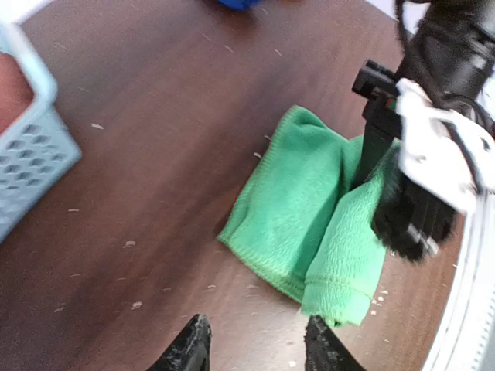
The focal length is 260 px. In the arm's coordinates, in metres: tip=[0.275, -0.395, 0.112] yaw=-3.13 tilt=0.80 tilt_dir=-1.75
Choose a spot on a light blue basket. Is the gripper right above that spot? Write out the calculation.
Light blue basket: at (39, 148)
Where the gripper would land: (230, 307)
Error right in the picture ≈ -0.148 m
Error up in the picture ≈ 0.093 m
Picture right, in the arm's axes = (cos(yaw), sin(yaw)) = (cos(-3.13), sin(-3.13)) = (-1.000, -0.012)
Picture up, in the arm's axes = (-sin(yaw), cos(yaw)) = (0.012, -1.000)
Move = error right * picture right + error up * picture up = -0.148 * (-1.000, -0.012) + 0.093 * (0.012, -1.000) = (0.149, -0.091) m
New position = tip + move = (0.275, -0.395) + (0.149, -0.091) = (0.424, -0.486) m
Distance to move = sqrt(0.149^2 + (-0.091)^2) = 0.175 m
Lined up (within 0.02 m)? 0.175 >= 0.02, so no
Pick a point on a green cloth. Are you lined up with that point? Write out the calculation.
Green cloth: at (298, 228)
Where the gripper would land: (230, 307)
Error right in the picture ≈ 0.047 m
Error up in the picture ≈ 0.060 m
Picture right, in the arm's axes = (cos(yaw), sin(yaw)) = (cos(-3.13), sin(-3.13)) = (-1.000, -0.012)
Picture up, in the arm's axes = (-sin(yaw), cos(yaw)) = (0.012, -1.000)
Move = error right * picture right + error up * picture up = 0.047 * (-1.000, -0.012) + 0.060 * (0.012, -1.000) = (-0.046, -0.061) m
New position = tip + move = (0.275, -0.395) + (-0.046, -0.061) = (0.229, -0.456) m
Distance to move = sqrt((-0.046)^2 + (-0.061)^2) = 0.076 m
Lined up (within 0.02 m)? 0.076 >= 0.02, so no
